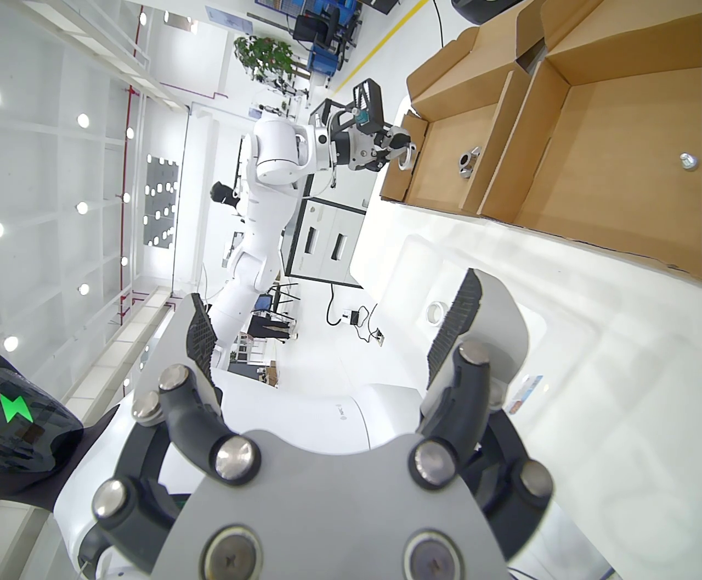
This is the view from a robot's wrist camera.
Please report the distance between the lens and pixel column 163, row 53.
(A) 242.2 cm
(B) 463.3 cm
(B)
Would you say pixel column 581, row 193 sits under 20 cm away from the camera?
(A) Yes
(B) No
(B)
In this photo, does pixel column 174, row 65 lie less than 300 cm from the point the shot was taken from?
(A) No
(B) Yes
(A)
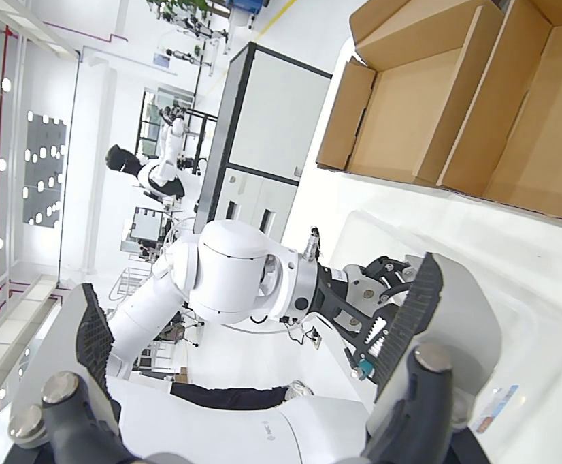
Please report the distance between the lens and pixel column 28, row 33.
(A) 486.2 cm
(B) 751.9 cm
(A)
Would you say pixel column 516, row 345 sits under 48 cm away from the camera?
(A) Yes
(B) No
(A)
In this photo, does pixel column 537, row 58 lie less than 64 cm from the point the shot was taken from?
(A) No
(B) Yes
(B)
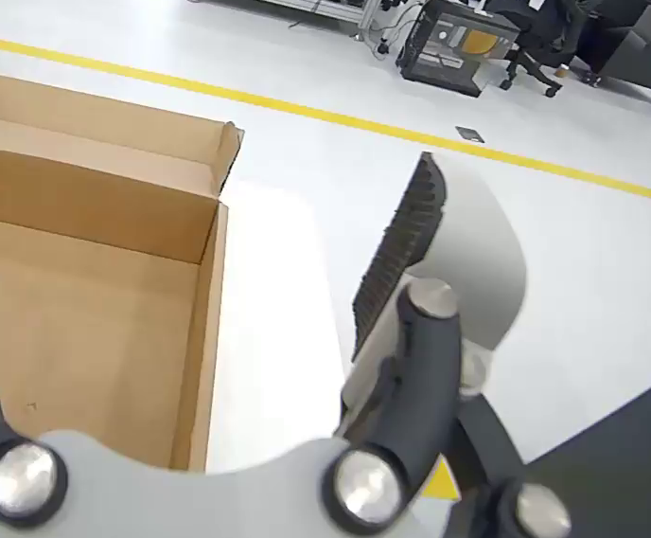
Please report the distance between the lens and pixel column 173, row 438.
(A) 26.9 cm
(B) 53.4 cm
(A)
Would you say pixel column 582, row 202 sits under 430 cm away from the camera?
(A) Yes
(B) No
(A)
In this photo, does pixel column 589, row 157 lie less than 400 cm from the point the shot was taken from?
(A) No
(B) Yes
(B)
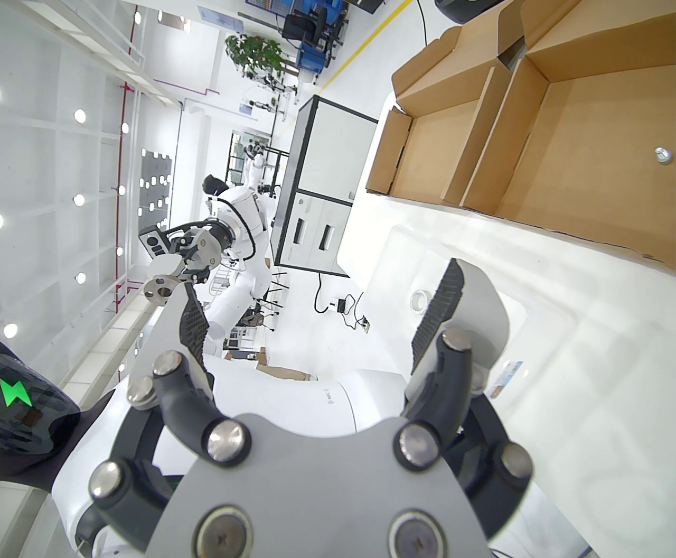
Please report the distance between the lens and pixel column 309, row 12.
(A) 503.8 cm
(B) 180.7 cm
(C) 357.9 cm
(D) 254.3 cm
(C)
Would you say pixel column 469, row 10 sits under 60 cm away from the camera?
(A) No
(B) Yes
(A)
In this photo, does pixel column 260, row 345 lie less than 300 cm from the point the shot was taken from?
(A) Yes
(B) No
(B)
